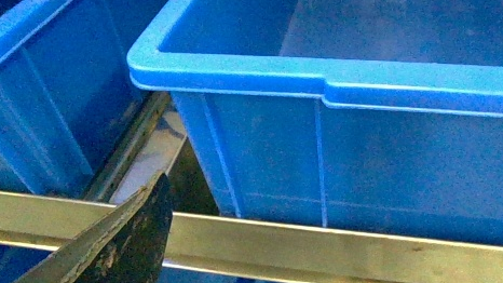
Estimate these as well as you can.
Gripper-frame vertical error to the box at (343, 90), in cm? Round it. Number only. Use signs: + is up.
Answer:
-3
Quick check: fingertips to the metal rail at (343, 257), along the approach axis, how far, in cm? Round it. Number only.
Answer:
14
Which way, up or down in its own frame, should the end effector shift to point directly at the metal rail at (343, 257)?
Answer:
down
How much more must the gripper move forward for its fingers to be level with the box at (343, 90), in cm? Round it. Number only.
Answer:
11
